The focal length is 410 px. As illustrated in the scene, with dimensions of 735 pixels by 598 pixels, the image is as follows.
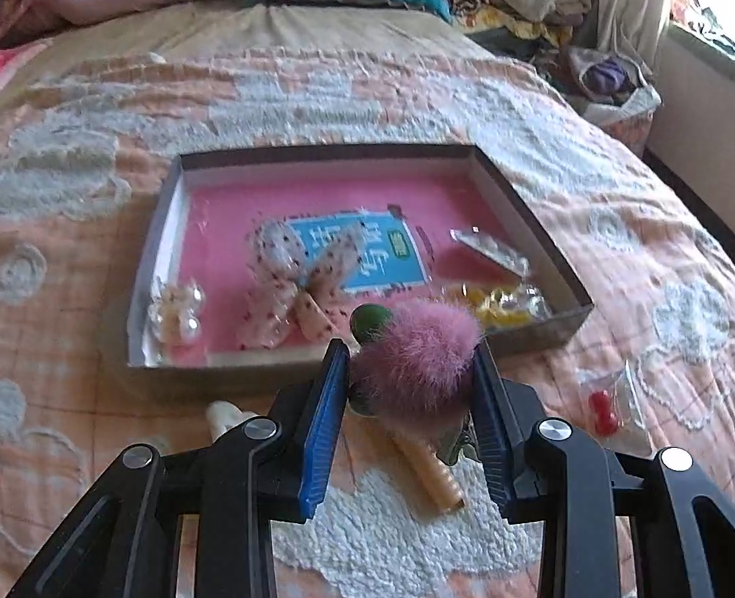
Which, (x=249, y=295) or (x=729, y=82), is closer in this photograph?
(x=249, y=295)

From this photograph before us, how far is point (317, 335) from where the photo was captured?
251mm

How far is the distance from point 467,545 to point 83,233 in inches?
14.79

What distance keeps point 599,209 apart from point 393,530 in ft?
1.238

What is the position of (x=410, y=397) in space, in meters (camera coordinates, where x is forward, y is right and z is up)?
(0.104, 0.011, -0.025)

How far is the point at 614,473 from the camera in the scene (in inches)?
2.69

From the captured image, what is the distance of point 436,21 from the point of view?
0.947 metres

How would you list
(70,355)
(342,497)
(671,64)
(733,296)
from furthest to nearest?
1. (671,64)
2. (733,296)
3. (70,355)
4. (342,497)

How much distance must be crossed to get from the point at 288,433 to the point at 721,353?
1.396 feet

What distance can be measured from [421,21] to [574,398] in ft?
3.391

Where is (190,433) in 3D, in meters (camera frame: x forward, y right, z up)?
(0.219, -0.104, -0.080)

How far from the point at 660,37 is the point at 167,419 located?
202.9 cm

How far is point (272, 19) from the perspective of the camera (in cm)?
80.4

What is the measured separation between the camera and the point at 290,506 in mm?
70

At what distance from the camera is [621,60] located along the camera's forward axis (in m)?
1.233

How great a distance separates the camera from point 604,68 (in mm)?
1208

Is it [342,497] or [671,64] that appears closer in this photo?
[342,497]

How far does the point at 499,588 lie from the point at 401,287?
218 mm

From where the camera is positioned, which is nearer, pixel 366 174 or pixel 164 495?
pixel 164 495

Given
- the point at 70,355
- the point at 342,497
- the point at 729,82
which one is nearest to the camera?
the point at 342,497

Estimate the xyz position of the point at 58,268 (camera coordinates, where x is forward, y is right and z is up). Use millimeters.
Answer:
(274, -258, 16)

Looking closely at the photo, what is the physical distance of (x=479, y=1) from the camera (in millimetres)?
1289

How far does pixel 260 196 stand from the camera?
1.184 feet
